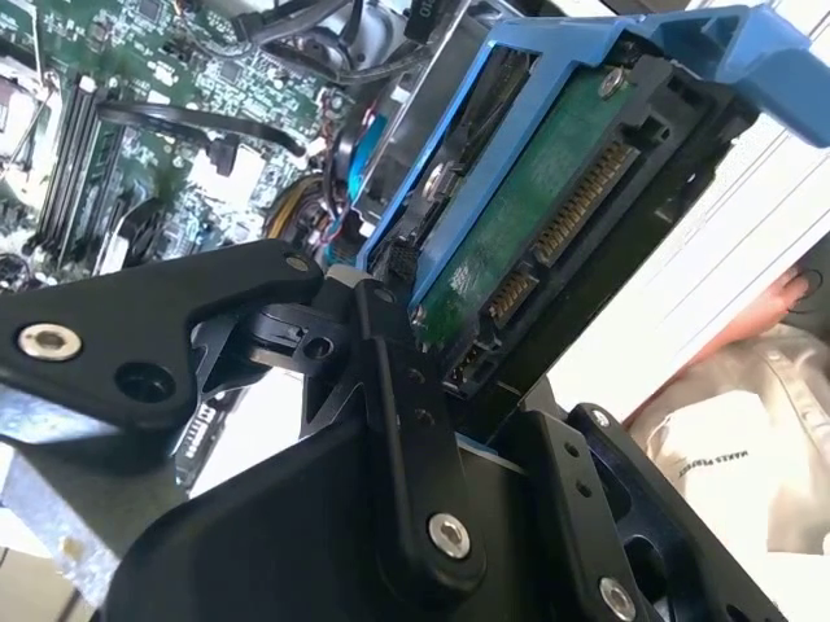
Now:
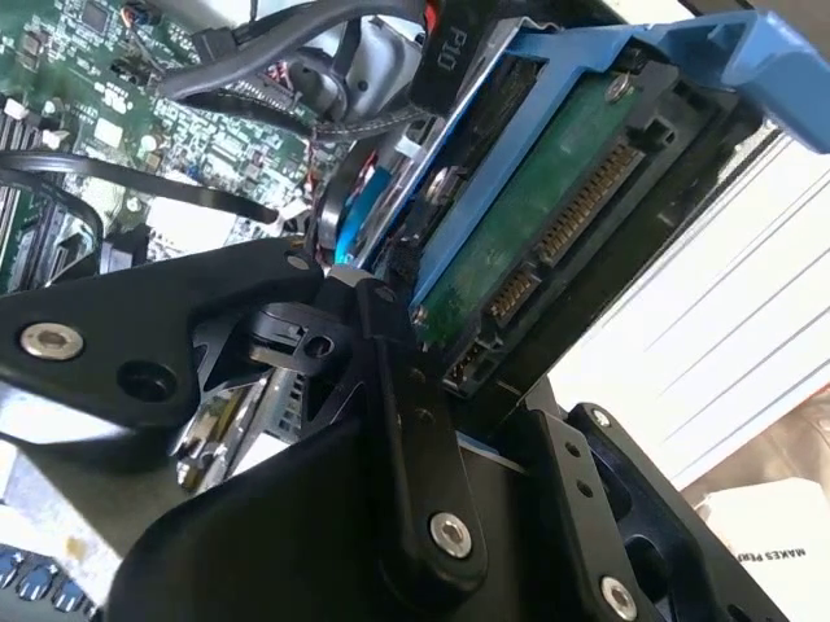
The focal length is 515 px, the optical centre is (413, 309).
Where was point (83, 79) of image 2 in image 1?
[139, 59]
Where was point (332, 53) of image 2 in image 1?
[339, 30]
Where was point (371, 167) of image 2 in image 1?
[372, 115]
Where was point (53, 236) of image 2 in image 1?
[112, 191]
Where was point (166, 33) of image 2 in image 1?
[205, 19]
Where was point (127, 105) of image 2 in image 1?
[174, 79]
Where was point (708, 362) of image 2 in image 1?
[656, 283]
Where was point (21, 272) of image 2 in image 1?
[86, 223]
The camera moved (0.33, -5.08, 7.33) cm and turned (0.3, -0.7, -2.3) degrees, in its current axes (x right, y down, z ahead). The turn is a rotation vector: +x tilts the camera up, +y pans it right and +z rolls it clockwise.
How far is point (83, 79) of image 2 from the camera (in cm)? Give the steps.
In image 1: (139, 59)
Lens distortion: small
With the camera's turn undone = (139, 59) rotated by (-0.3, 0.7, 2.3) degrees = (158, 53)
Shift in x = 158 − 83 = 75 px
Pixels from centre = 158 − 413 = -255 px
Depth = (focal length × move right − pixels from centre × move ahead) ÷ shift = (515 × 0.33 − (-255) × 7.33) ÷ 75 = (169.95 − (-1869.15)) ÷ 75 = 2039.1 ÷ 75 = 27.2 cm
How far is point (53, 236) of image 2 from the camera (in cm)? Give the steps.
In image 1: (112, 191)
Lens distortion: small
With the camera's turn undone = (112, 191) rotated by (-0.3, 0.7, 2.3) degrees = (126, 183)
Shift in x = 126 − 53 = 73 px
Pixels from centre = 126 − 413 = -287 px
Depth = (focal length × move right − pixels from centre × move ahead) ÷ shift = (515 × 0.33 − (-287) × 7.33) ÷ 73 = (169.95 − (-2103.71)) ÷ 73 = 2273.66 ÷ 73 = 31.1 cm
